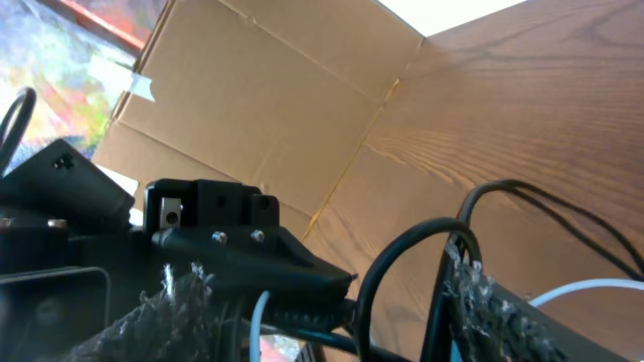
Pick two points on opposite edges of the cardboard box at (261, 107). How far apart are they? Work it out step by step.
Real size ≈ 60.1 cm
Edges: (145, 47), (353, 155)
Size in pixels = √((353 − 145)² + (155 − 47)²) = 234 px
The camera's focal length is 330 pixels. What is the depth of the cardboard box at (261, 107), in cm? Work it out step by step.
Distance = focal length × real size / size in pixels = 330 × 60.1 / 234 = 84.8 cm
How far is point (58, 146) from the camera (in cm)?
18.2
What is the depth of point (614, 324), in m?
0.26
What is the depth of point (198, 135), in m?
0.86
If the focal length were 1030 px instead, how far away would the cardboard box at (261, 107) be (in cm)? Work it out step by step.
Distance = focal length × real size / size in pixels = 1030 × 60.1 / 234 = 264.5 cm
